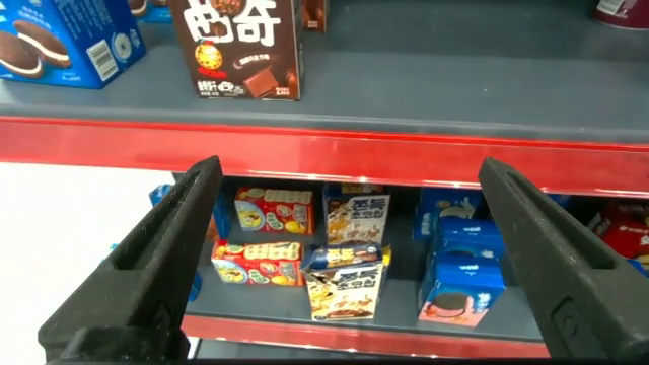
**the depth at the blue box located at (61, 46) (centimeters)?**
About 25.8 cm

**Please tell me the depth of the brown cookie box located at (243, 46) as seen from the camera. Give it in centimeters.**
About 23.6 cm

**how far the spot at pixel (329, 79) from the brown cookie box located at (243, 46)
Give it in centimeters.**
About 8.1 cm

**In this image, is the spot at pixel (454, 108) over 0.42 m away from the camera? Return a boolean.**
False

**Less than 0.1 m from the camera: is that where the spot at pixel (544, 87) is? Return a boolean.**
False

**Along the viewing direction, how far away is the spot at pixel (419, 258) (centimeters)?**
About 60.0 cm

